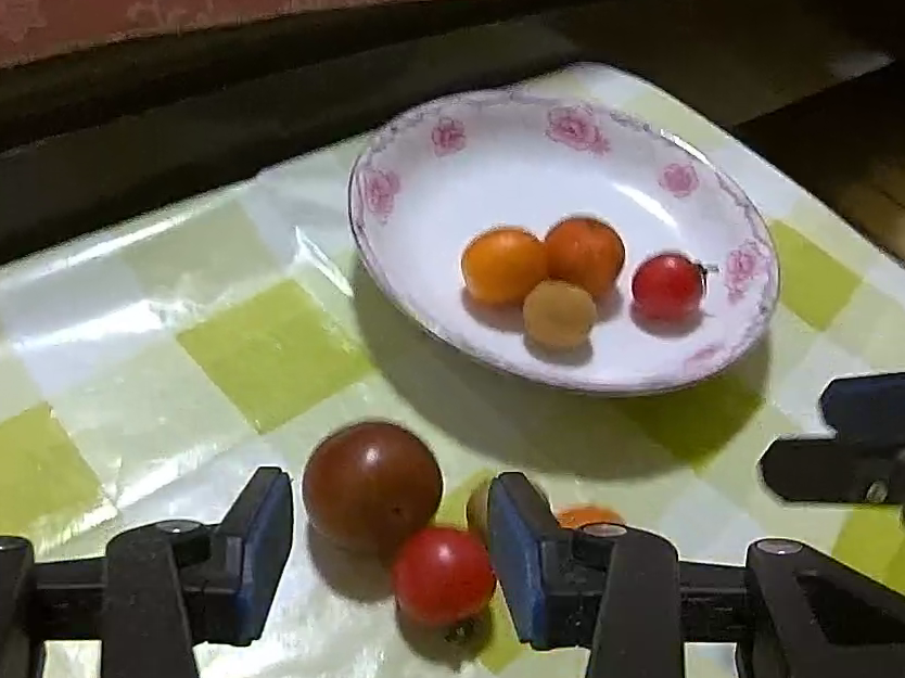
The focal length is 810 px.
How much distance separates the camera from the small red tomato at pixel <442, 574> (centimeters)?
21.3 cm
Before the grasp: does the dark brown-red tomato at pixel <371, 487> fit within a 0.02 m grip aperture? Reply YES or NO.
NO
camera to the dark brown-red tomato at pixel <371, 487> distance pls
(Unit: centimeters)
22.2 cm
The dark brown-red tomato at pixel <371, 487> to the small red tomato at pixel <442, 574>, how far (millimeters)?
31 mm
